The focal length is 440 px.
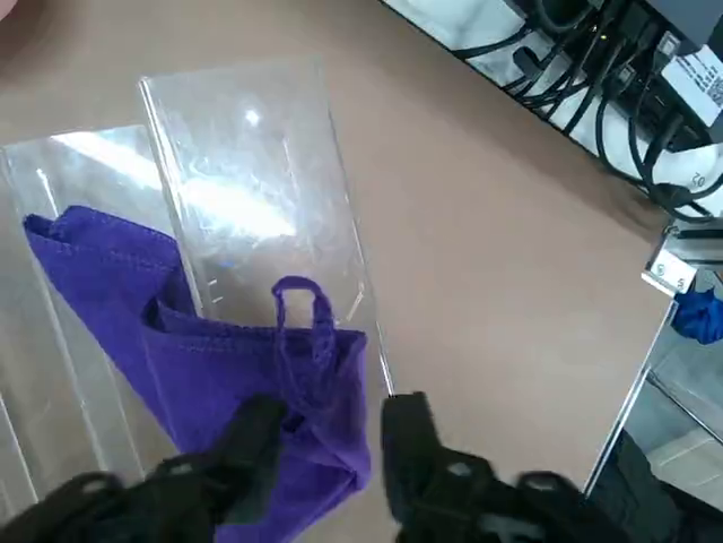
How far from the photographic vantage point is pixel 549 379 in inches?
16.15

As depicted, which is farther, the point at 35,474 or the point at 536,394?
the point at 536,394

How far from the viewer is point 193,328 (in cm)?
19.2

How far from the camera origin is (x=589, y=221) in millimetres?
409

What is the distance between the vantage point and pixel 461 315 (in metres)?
0.383

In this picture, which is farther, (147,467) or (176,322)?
(147,467)

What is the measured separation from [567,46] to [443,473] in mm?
371

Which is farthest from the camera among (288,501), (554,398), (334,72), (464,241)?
(554,398)

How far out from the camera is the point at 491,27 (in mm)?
370

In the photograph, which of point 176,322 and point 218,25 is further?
point 218,25

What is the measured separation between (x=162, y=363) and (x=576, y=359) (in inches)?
14.50

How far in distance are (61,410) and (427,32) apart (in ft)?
1.325

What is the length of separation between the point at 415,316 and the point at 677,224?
278mm

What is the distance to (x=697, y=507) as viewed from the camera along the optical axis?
768 millimetres

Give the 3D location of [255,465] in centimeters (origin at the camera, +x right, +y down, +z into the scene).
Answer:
(-2.6, 4.5, 10.4)

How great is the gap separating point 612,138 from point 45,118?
0.458 m

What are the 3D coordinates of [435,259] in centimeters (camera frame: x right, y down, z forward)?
(6.0, -1.4, 37.4)

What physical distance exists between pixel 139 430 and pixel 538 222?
372 millimetres

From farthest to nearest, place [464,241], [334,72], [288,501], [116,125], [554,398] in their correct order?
[554,398]
[464,241]
[334,72]
[116,125]
[288,501]

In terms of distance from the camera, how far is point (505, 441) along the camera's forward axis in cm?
40.3

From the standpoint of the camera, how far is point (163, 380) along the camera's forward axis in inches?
8.04

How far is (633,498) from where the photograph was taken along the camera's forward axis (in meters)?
0.714

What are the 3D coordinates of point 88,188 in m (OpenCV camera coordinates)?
(-0.196, -0.062, 0.307)
